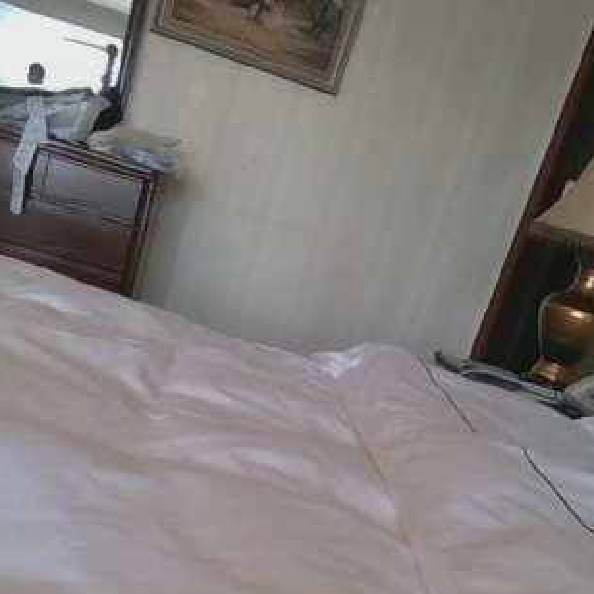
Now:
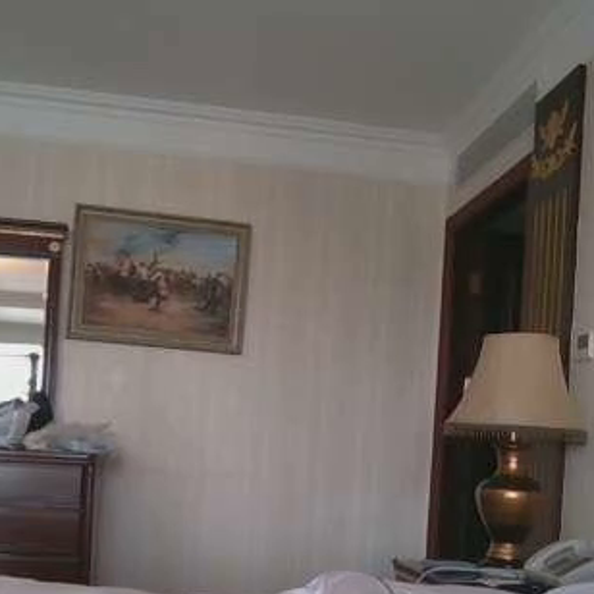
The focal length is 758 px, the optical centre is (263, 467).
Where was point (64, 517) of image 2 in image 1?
[116, 232]
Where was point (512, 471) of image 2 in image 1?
[586, 290]
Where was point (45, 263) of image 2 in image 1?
out of view
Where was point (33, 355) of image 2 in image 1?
[112, 49]
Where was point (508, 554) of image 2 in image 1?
[553, 374]
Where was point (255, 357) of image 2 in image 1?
[351, 102]
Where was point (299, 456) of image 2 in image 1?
[369, 224]
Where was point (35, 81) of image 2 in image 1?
out of view
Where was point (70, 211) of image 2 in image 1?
out of view
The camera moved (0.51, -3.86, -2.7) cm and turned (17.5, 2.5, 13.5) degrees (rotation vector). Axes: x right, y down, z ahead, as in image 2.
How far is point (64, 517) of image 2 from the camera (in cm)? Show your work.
Same point in image 1: (116, 232)
Lens distortion: small
With the camera's turn undone = (116, 232) rotated by (-17.5, -2.5, -13.5) degrees = (65, 510)
Parallax in y = 510 - 517 = -7 px, too small to triangulate
Depth: about 301.2 cm
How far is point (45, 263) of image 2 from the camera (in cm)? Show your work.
Same point in image 1: out of view, so can't triangulate
Depth: about 341.0 cm
